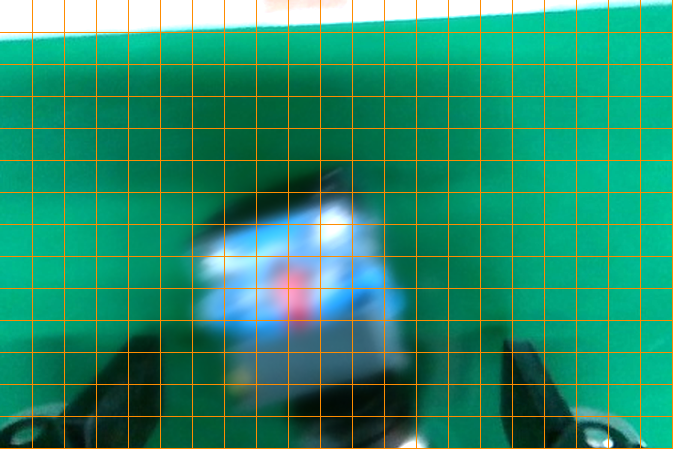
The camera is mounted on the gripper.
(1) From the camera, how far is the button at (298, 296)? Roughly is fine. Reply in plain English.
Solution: I'd say 5 in.
